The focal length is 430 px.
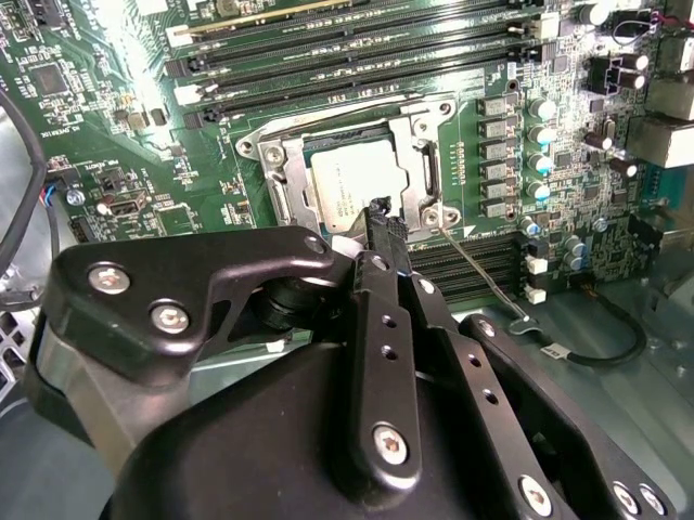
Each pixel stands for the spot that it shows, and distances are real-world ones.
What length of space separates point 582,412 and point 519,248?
0.146 meters

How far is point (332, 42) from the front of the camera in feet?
0.588

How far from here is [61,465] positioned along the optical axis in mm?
210

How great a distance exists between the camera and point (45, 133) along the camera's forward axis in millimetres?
191

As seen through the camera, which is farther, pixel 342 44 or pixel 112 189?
pixel 112 189

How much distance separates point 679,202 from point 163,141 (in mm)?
256

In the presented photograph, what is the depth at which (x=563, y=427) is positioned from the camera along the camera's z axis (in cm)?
9.1

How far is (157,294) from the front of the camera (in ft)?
0.245

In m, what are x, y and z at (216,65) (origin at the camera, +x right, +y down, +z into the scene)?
(-0.055, -0.081, 0.180)

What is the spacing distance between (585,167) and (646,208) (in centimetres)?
4.6

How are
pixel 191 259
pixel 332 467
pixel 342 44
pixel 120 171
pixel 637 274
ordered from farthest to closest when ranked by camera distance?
pixel 637 274 → pixel 120 171 → pixel 342 44 → pixel 191 259 → pixel 332 467

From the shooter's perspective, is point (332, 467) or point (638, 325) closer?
point (332, 467)

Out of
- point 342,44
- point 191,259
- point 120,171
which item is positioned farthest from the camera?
point 120,171

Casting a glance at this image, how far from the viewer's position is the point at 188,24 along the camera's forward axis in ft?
0.573

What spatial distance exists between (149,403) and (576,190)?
0.225 metres

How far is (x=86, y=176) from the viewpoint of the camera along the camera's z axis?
0.202 meters

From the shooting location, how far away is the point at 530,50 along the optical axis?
17.8 centimetres

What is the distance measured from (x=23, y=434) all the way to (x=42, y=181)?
0.147 meters

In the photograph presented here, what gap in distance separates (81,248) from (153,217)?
0.149m

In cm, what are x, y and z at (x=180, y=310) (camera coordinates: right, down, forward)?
(-2.9, 0.9, 7.4)

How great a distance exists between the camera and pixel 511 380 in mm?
105

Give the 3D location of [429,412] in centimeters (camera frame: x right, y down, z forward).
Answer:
(1.6, 3.0, 8.4)

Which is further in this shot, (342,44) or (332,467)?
(342,44)
